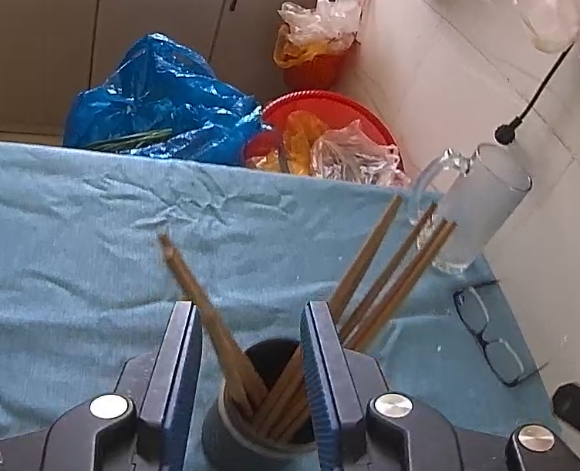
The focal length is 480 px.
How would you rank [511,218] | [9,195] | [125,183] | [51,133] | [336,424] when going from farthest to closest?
[51,133]
[511,218]
[125,183]
[9,195]
[336,424]

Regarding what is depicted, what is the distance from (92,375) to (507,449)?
34.4 cm

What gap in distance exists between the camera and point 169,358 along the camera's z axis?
0.10m

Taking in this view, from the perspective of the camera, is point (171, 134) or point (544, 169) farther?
point (171, 134)

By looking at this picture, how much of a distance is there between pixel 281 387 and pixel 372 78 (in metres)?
0.99

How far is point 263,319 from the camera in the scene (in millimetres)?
439

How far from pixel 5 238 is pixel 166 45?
56.9 cm

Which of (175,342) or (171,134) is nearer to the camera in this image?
(175,342)

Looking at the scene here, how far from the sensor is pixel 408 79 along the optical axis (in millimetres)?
1001

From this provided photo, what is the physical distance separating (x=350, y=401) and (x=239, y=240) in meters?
0.42

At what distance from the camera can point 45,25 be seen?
3.752 ft

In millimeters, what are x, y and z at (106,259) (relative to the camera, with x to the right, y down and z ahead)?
(-170, 24, 421)

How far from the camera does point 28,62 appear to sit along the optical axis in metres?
1.22

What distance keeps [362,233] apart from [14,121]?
1.34 m

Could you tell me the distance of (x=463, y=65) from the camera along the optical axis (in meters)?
0.83

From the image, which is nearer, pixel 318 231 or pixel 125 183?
pixel 125 183

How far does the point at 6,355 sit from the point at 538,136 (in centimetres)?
75.4

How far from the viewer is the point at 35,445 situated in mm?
67

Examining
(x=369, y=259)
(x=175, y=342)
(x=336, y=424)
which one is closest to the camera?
(x=336, y=424)

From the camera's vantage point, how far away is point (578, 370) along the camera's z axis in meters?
0.58

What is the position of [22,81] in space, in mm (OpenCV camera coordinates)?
(-839, -475, 1265)

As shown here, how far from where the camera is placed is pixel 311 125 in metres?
0.97

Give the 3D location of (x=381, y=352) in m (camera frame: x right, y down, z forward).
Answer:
(0.091, 0.117, 0.456)
